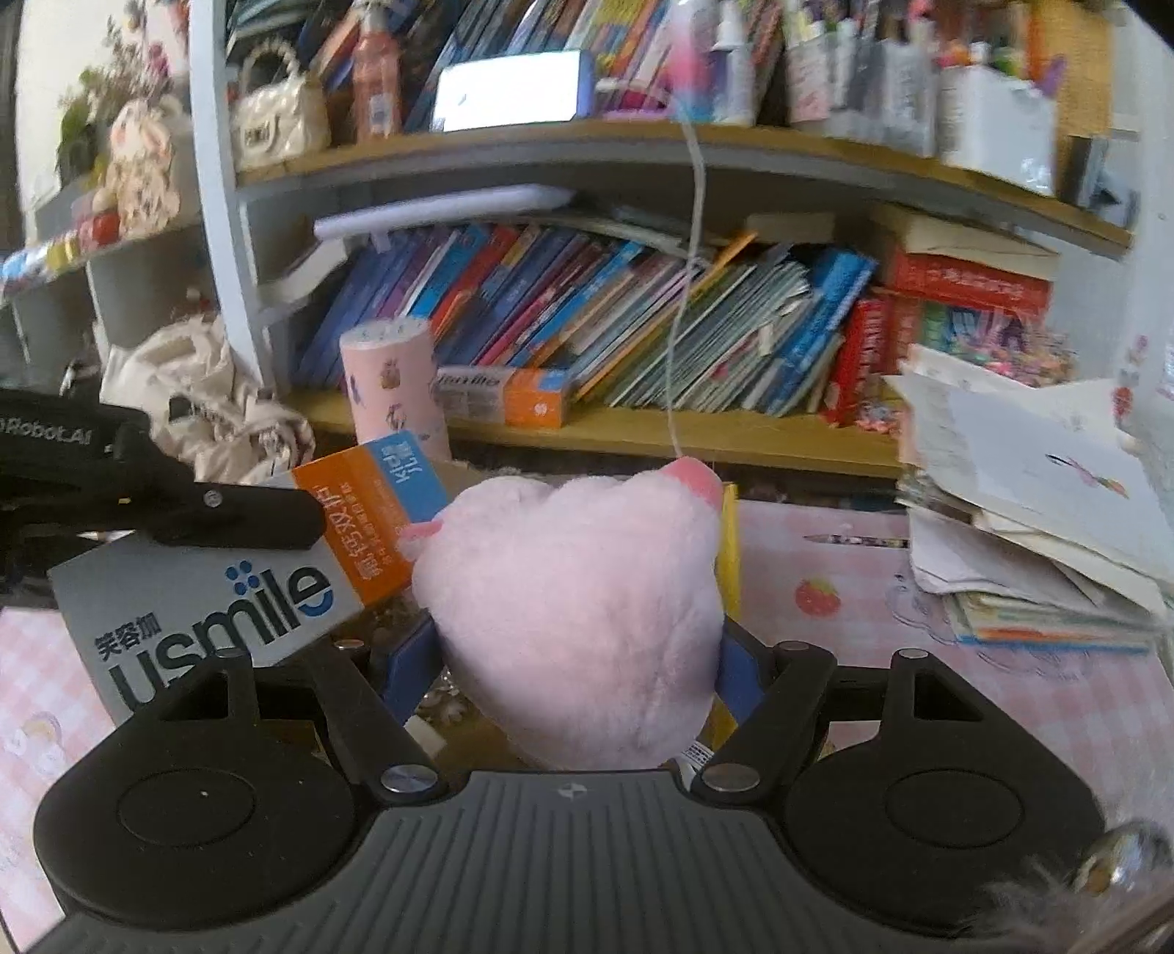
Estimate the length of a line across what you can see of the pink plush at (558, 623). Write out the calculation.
Physical size ≈ 6.2 cm
Edges: (441, 635), (721, 607)
Apparent size = √((721 − 441)² + (635 − 607)²) = 281 px
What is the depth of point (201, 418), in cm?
49.0
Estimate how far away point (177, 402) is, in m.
0.471
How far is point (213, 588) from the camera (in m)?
0.128
